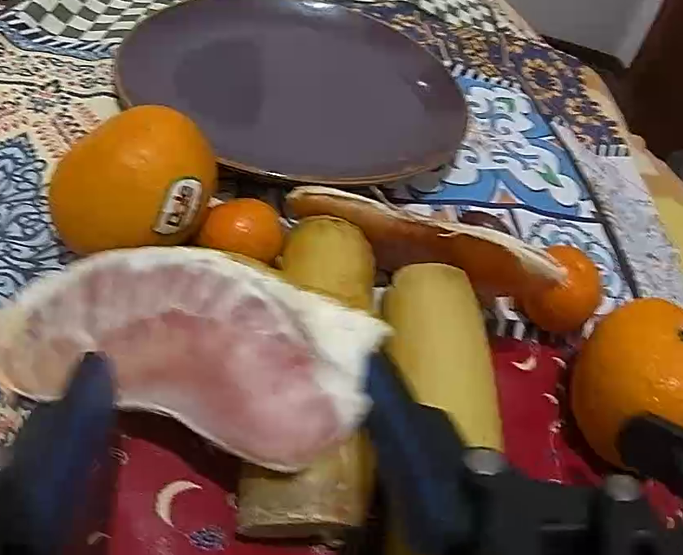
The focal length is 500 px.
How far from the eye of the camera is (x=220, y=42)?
10.49 inches

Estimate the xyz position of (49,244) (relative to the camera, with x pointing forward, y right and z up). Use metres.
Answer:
(0.162, -0.107, 0.011)

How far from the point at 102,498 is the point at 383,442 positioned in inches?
3.15

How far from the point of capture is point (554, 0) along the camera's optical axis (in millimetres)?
1682

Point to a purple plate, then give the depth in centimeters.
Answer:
[293, 90], 26.0 centimeters

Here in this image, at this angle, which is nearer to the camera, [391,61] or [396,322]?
[396,322]

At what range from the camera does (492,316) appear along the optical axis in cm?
19.7

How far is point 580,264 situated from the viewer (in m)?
0.189

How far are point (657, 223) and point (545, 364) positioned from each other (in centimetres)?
20.2

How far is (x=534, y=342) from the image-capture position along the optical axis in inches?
7.69

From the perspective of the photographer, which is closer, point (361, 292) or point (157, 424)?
point (157, 424)

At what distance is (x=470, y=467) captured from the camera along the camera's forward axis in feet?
0.258

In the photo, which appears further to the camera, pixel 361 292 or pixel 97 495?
pixel 361 292

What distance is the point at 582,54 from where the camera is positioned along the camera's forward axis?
192.7cm

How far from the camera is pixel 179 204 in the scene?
147mm

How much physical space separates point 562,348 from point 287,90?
19.0 cm

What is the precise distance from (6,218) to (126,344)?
101 millimetres

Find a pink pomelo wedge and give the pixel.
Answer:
(187, 346)

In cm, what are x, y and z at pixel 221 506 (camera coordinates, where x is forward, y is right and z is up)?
(12.5, -3.0, -6.4)

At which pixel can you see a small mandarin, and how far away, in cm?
(242, 230), 16.7 cm
